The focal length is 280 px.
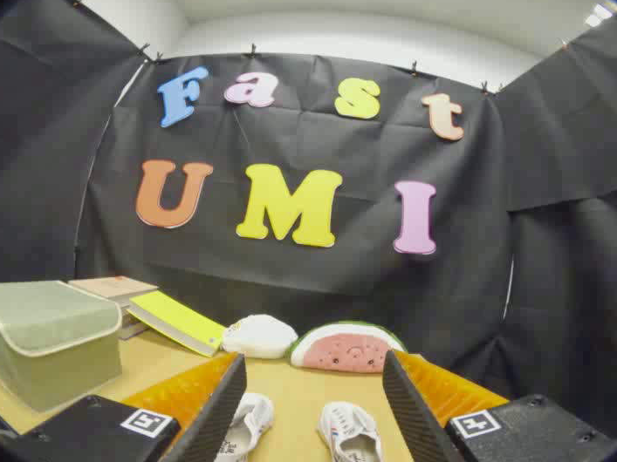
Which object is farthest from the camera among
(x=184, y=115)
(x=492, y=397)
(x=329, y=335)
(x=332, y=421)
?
(x=184, y=115)

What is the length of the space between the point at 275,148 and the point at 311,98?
12.25 inches

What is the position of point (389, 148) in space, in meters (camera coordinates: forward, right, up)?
(1.039, 0.318, 0.377)

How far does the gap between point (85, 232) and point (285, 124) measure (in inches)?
40.18

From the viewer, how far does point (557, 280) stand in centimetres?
66.3

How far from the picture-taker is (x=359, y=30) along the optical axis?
1.136 m

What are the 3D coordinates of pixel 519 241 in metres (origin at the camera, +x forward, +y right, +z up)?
(0.896, 0.847, -0.039)

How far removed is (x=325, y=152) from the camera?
1033mm

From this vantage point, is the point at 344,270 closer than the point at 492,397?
No

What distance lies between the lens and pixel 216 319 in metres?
0.926

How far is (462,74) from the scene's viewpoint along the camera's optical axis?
3.538ft

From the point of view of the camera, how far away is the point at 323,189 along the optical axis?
101.4cm

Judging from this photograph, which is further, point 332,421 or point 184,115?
point 184,115

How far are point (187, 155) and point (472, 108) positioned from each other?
1311mm

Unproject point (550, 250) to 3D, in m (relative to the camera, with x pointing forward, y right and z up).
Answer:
(0.724, 0.864, -0.072)

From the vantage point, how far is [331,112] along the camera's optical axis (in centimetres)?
105.7

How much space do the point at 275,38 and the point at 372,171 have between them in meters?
1.004

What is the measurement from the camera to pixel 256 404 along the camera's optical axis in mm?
323

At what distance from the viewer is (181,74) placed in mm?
1089

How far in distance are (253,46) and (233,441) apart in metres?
1.640

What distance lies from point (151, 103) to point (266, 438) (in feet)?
4.885

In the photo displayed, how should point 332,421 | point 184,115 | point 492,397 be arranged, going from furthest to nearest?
point 184,115, point 332,421, point 492,397

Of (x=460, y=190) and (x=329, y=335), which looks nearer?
(x=329, y=335)
